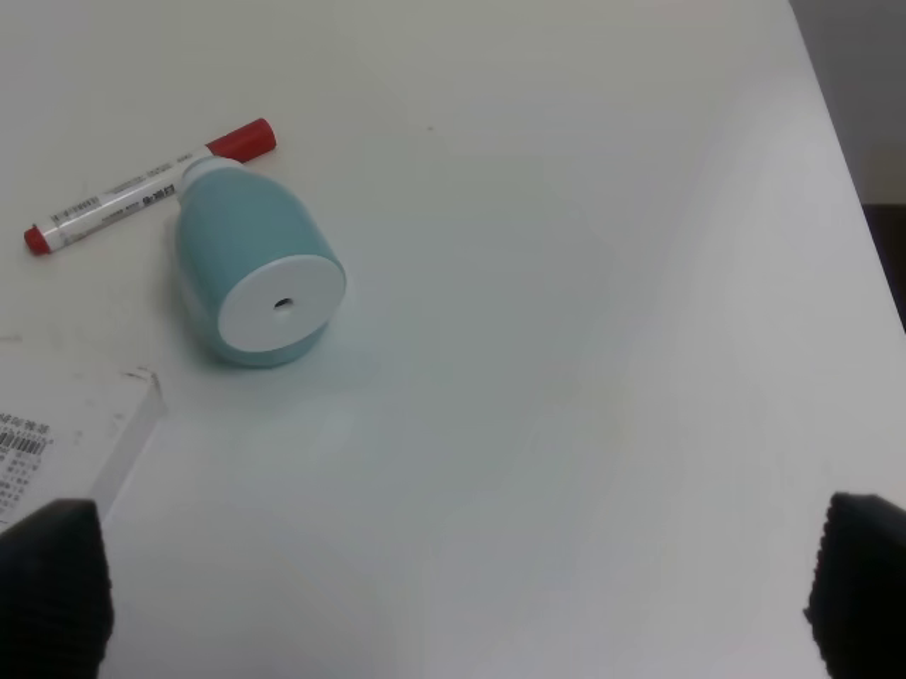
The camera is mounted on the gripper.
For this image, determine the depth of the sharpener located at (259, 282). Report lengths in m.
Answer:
The depth is 0.365 m.
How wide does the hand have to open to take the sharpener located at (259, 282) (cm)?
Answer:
About 6.6 cm across.
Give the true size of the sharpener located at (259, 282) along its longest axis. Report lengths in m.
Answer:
Roughly 0.103 m.
